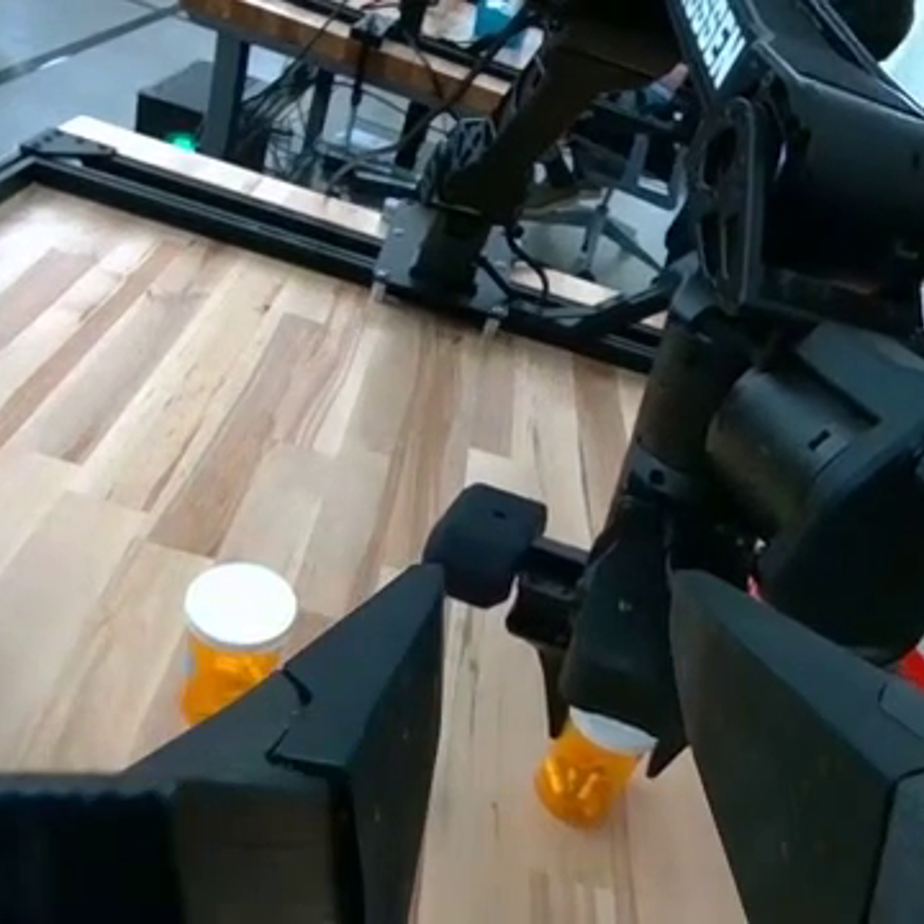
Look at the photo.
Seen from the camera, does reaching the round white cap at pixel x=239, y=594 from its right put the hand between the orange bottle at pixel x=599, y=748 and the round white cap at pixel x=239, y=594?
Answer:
Yes
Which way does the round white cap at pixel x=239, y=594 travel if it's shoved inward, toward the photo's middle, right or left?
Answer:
Right
